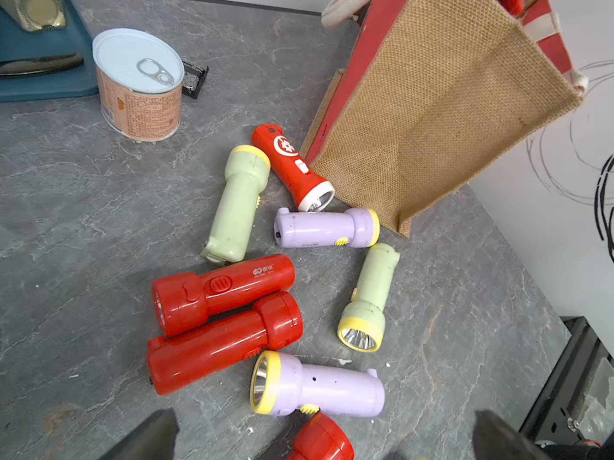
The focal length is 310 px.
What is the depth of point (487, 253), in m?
0.517
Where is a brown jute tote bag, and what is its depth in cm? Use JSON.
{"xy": [458, 85], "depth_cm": 30.2}
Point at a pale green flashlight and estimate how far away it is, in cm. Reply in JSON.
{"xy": [366, 316], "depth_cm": 30.5}
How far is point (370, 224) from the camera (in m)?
0.362
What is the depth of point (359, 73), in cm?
31.0
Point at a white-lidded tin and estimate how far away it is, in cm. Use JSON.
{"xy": [141, 72], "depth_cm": 28.9}
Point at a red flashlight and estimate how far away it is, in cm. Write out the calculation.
Pixel: (190, 296)
Edge pixels: (155, 311), (293, 265)
Size in the image = sqrt((293 - 155)^2 + (311 - 265)^2) = 145 px
Actual size: about 12.0 cm
Distance = focal length * actual size / size in the image = 310 * 12.0 / 145 = 25.7 cm
